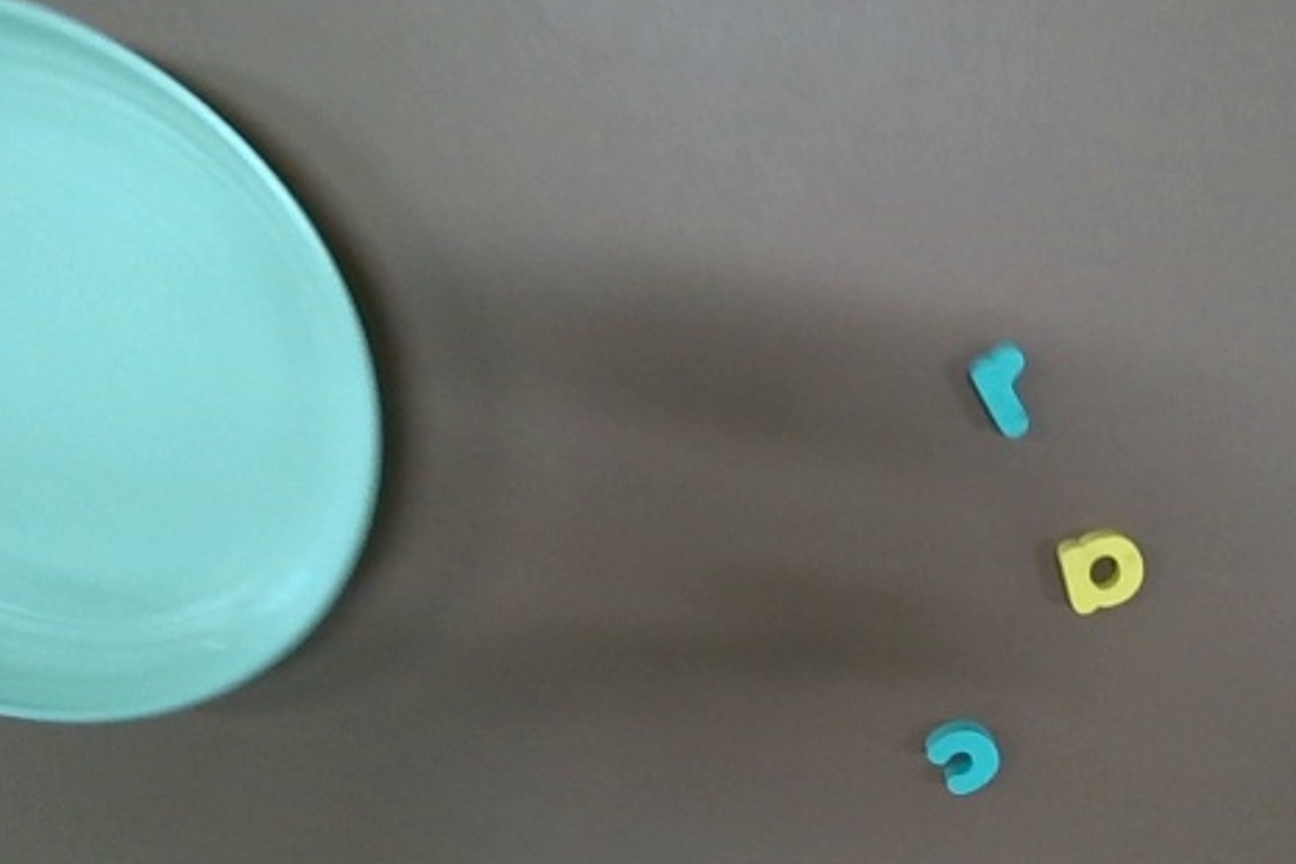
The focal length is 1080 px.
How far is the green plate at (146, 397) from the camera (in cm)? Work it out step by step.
True size ≈ 18.2 cm
Edge pixels: (143, 59), (143, 714)
Size in pixels = 714 - 59 = 655 px
Distance = focal length × true size / size in pixels = 1080 × 18.2 / 655 = 30.0 cm
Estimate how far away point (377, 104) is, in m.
0.289
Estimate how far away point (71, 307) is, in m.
0.298
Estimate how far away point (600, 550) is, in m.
0.339
